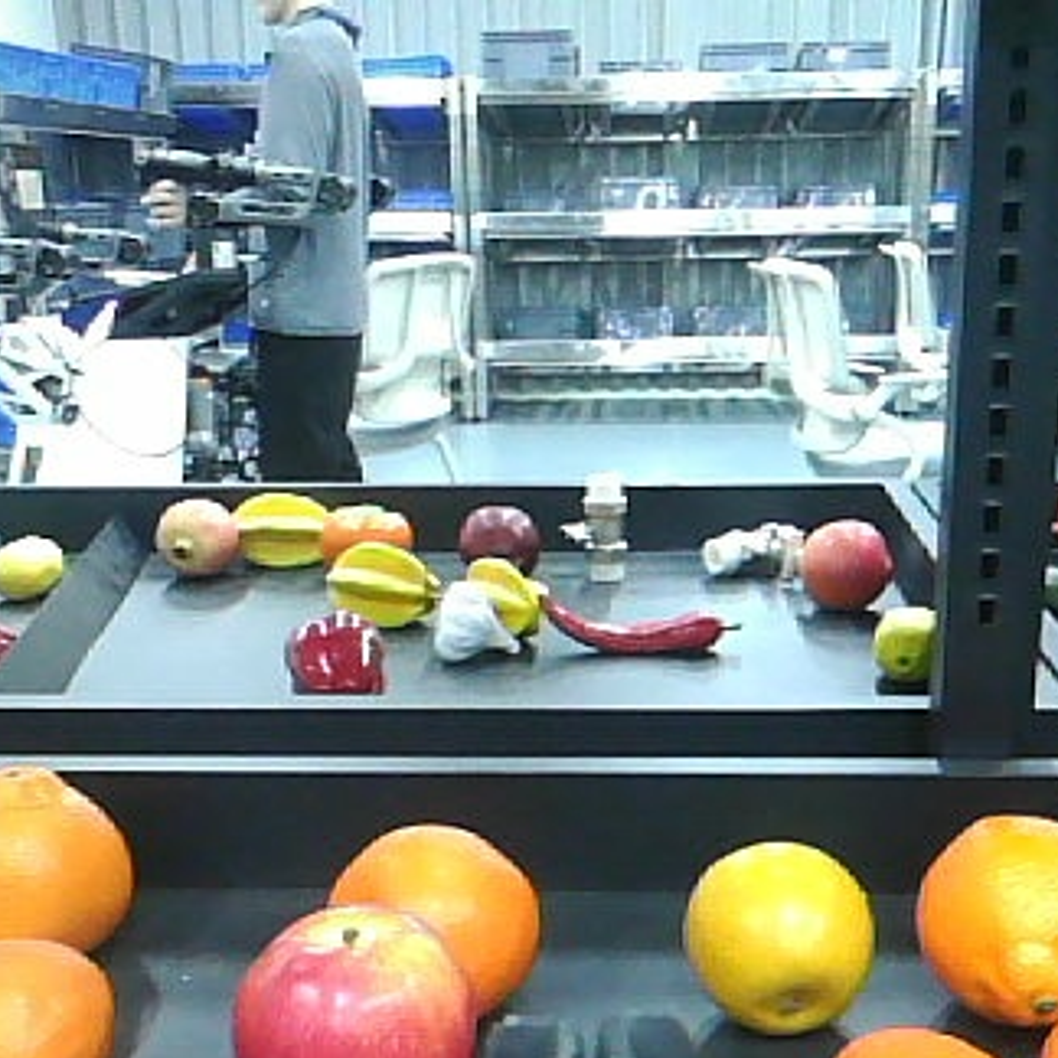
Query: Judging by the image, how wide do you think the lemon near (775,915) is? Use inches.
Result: 3.3 inches, roughly.
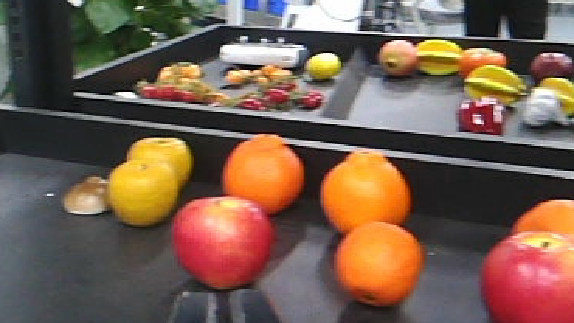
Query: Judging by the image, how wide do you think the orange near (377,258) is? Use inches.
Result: 3.0 inches, roughly.
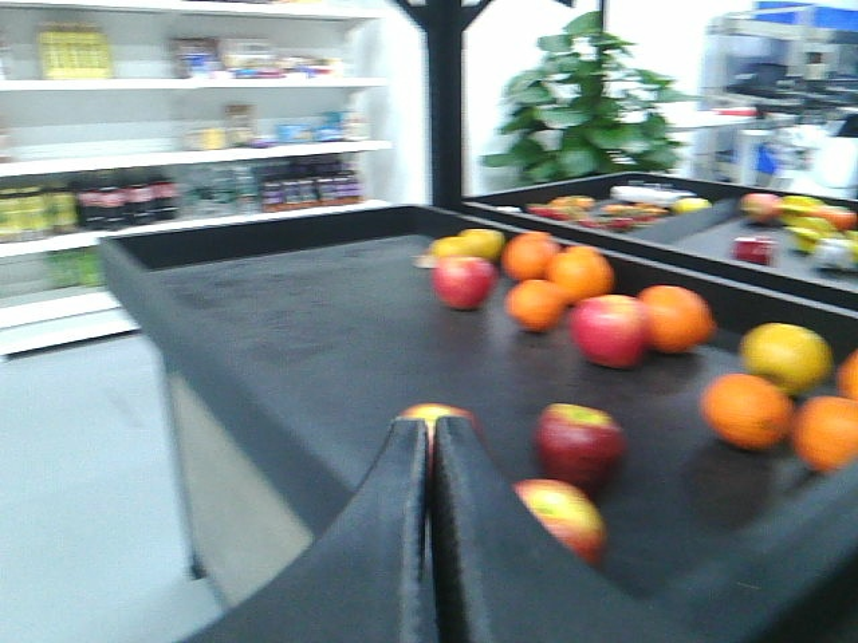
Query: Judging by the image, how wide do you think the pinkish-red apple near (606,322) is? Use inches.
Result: 3.7 inches, roughly.
